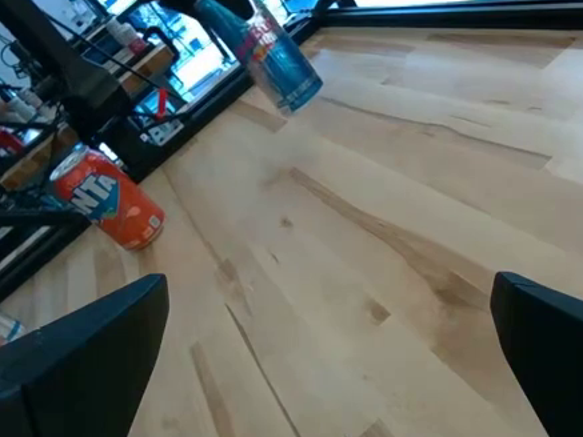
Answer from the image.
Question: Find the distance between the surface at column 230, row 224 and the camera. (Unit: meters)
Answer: 0.452 meters

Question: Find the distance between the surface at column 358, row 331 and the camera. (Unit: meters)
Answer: 0.272 meters

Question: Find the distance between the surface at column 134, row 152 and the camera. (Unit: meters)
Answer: 0.681 meters

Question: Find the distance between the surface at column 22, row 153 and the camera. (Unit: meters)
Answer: 1.847 meters

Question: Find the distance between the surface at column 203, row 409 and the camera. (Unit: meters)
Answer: 0.298 meters

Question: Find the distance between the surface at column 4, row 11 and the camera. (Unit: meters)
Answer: 0.535 meters

